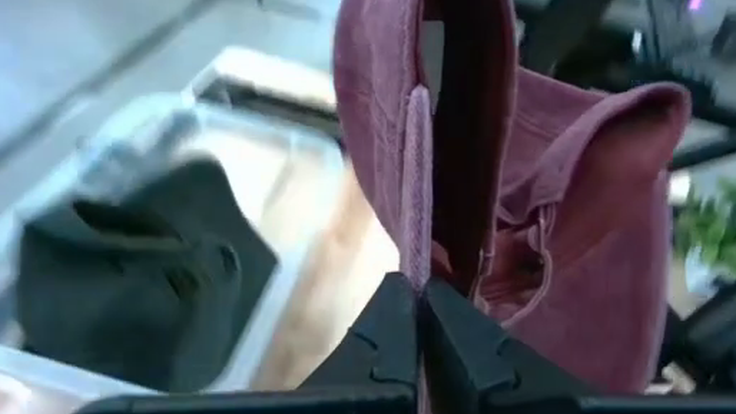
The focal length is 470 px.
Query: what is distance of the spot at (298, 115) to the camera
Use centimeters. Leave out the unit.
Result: 70.2
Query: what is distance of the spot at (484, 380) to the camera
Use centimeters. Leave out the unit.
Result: 6.1
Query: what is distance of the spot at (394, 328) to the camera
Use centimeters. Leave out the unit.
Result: 7.7
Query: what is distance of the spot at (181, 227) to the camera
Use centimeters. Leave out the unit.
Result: 39.4
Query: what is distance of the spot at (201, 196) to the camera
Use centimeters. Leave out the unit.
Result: 42.2
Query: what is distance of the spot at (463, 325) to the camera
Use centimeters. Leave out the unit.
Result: 7.8
